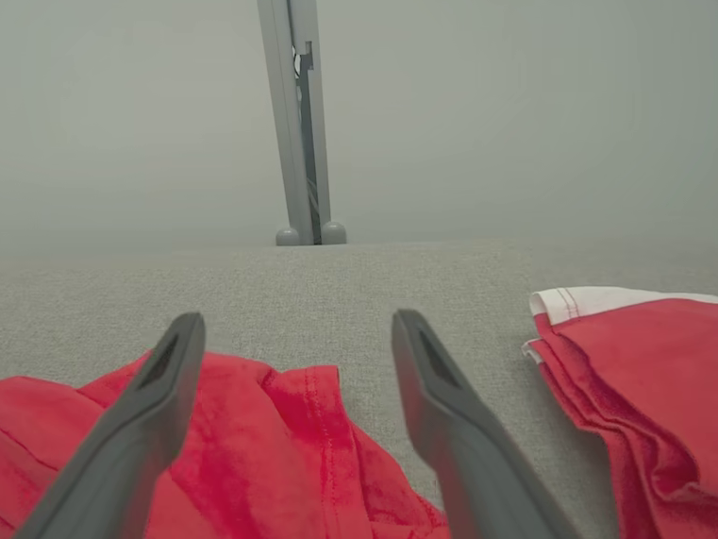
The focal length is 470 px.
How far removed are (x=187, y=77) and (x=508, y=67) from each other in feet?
1.378

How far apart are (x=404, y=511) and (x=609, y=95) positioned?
25.08 inches

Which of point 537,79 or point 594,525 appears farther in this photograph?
point 537,79

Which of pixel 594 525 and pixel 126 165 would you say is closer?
pixel 594 525

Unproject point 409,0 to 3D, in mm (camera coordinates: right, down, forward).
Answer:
(58, -326, 587)

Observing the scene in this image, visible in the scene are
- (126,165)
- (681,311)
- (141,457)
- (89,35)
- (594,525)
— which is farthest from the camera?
(126,165)

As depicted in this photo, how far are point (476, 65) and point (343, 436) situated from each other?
55.9 cm

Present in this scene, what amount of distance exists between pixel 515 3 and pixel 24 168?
28.92 inches

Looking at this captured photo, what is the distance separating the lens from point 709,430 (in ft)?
0.622

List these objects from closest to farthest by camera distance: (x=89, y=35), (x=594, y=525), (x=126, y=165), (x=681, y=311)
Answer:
(x=594, y=525) → (x=681, y=311) → (x=89, y=35) → (x=126, y=165)

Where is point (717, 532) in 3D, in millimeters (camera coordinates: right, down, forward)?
(126, 93, 175)

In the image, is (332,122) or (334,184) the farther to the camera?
(334,184)

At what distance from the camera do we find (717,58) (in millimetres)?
628

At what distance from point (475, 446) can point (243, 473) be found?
0.403 feet

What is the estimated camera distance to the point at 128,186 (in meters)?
0.697

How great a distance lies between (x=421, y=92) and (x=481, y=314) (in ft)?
1.349

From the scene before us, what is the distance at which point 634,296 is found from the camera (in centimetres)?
27.9

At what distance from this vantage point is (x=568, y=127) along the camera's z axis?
0.673m

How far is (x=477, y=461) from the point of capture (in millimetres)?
72

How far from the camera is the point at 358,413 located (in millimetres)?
253

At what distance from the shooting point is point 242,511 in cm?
16.0

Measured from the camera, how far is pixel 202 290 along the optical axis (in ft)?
1.209

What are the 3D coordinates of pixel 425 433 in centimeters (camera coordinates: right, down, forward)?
(1.1, 2.9, 8.5)
